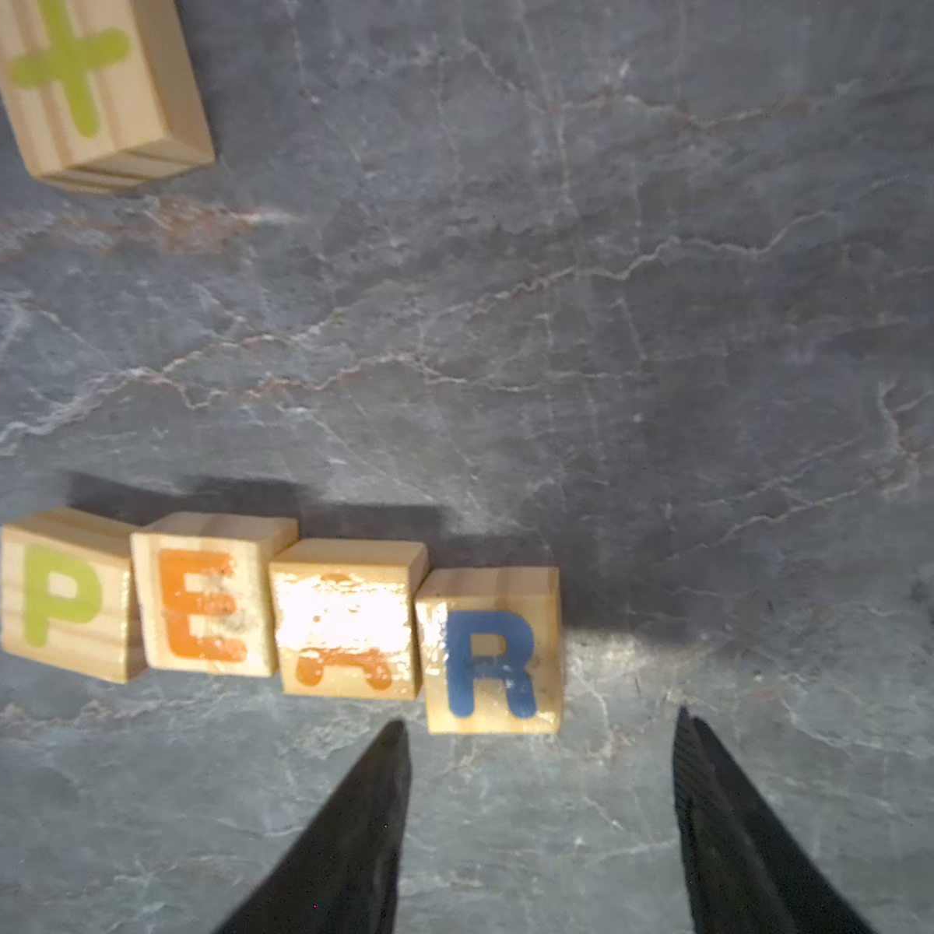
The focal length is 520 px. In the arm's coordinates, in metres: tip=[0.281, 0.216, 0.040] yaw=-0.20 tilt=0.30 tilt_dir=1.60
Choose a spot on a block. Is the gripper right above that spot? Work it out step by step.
Block: at (92, 69)
Going straight down, the gripper lands at: (544, 708)
Offset right in the image ≈ -0.081 m
Offset up in the image ≈ 0.113 m
Image right, in the arm's axes = (cos(yaw), sin(yaw)) = (cos(-0.20), sin(-0.20)) = (0.980, -0.199)
Image up, in the arm's axes = (-sin(yaw), cos(yaw)) = (0.199, 0.980)
Move = offset right · image right + offset up · image up = -0.081 · (0.980, -0.199) + 0.113 · (0.199, 0.980) = (-0.057, 0.127) m
Goal = tip + move = (0.281, 0.216) + (-0.057, 0.127) = (0.224, 0.343) m
Length of the move = √((-0.057)² + 0.127²) = 0.139 m
Lined up (within 0.02 m)? 0.139 ≥ 0.02, so no
